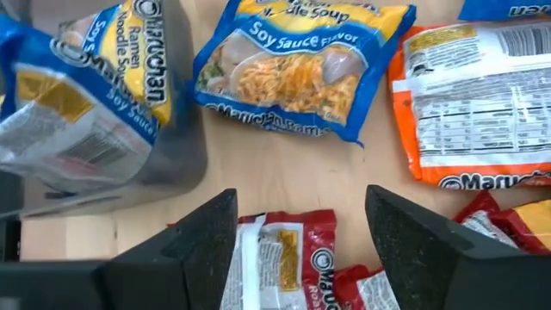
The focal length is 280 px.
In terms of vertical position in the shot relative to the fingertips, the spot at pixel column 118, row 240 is further down.
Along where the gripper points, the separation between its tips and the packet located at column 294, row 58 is 0.10 metres.
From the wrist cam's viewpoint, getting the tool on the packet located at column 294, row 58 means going up.
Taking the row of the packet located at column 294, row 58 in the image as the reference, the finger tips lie below it.
